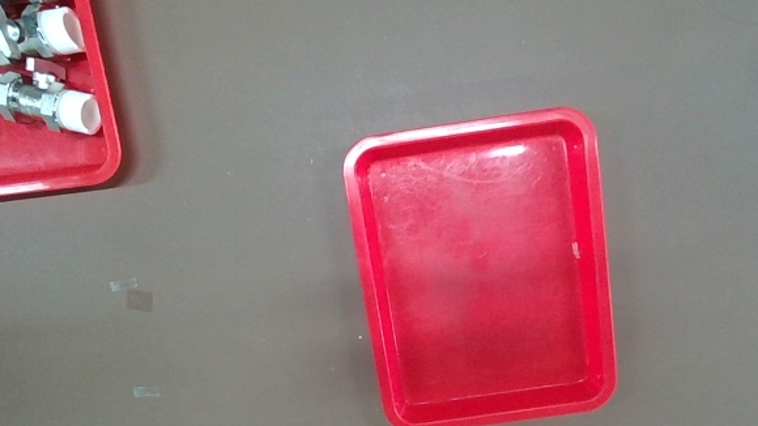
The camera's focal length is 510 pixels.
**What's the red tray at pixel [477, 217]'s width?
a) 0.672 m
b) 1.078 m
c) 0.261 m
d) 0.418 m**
c

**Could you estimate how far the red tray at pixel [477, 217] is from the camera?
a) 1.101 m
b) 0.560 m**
b

